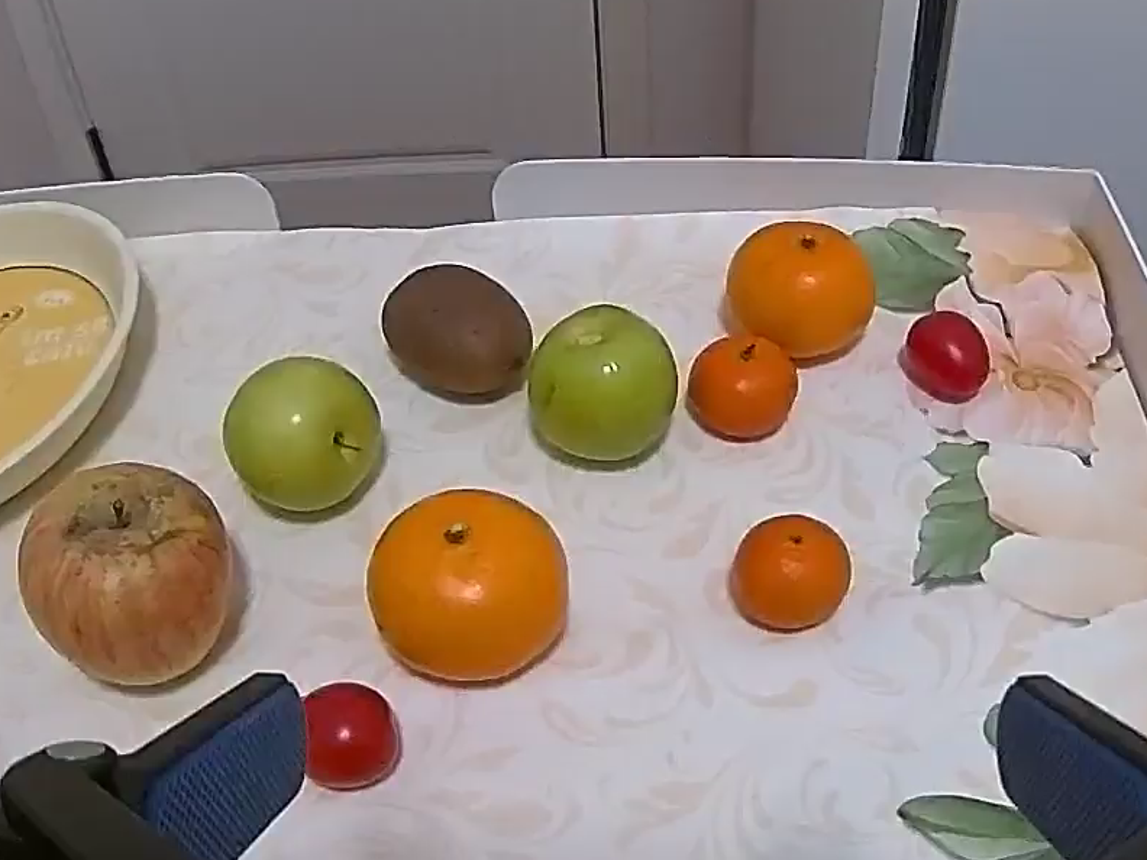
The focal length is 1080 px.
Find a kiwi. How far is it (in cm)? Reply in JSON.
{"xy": [456, 333], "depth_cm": 40.0}
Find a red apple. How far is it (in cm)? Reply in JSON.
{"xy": [947, 359], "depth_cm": 40.2}
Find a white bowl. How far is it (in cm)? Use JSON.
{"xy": [38, 235], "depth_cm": 46.7}
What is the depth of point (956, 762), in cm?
30.9
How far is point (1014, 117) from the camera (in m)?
0.519
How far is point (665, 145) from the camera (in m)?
1.471
